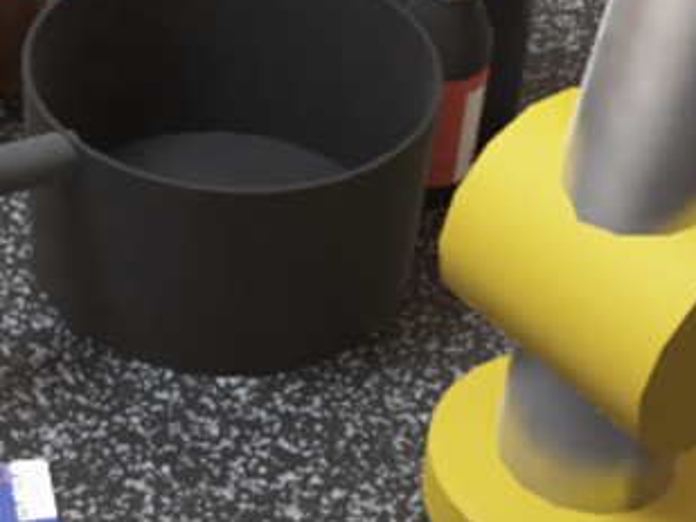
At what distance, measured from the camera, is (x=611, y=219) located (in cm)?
83.4

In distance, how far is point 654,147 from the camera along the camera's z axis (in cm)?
81.1

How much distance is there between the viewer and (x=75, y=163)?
962 mm

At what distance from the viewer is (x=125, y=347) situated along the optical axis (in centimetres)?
101.8

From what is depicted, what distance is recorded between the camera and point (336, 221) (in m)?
0.97

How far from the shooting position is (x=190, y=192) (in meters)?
0.94

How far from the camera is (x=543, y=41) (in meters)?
1.26
